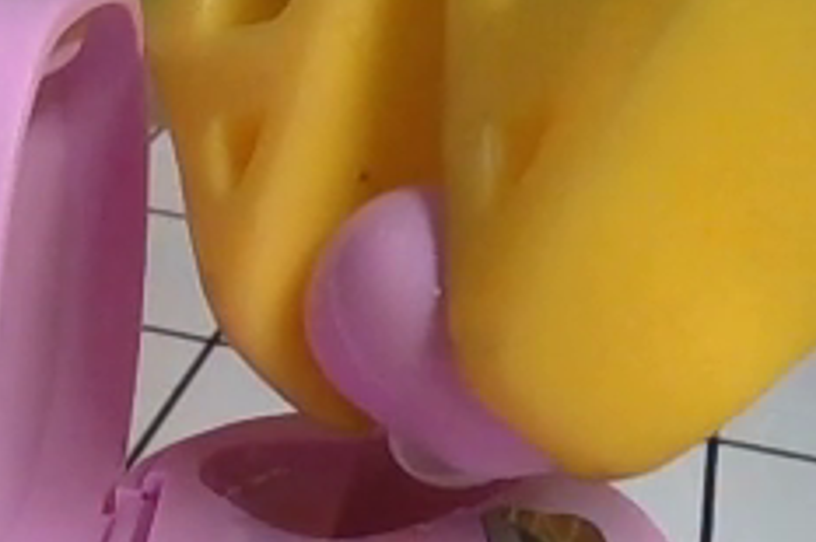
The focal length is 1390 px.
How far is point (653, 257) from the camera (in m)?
0.079
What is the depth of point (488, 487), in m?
0.097
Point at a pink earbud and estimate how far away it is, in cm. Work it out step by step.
Location: (408, 351)
Edges: (347, 220), (468, 483)
Span in the image = sqrt((468 - 347)^2 + (483 - 220)^2) = 289 px
True span ≈ 1.9 cm
Distance from the camera = focal length * true span / span in the image = 1390 * 1.9 / 289 = 9.1 cm
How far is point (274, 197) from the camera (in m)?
0.089
